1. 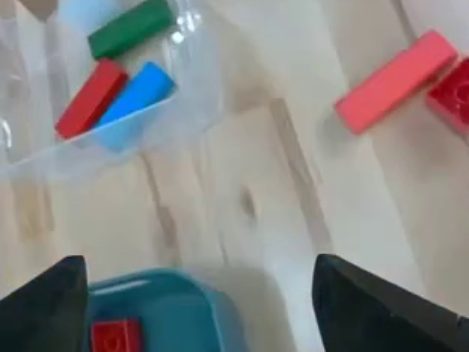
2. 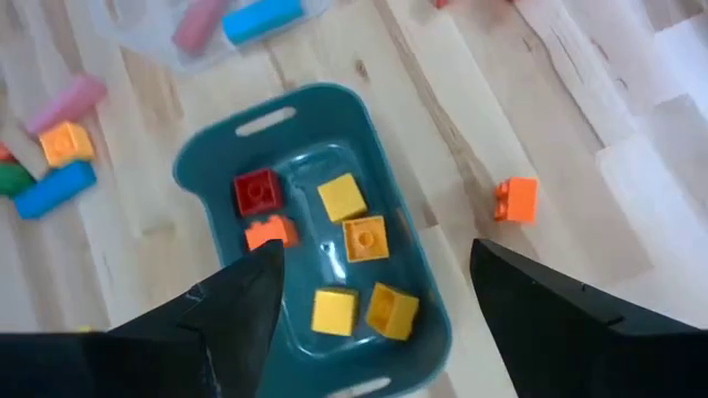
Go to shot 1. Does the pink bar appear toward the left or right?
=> Right.
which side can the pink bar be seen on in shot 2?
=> Left.
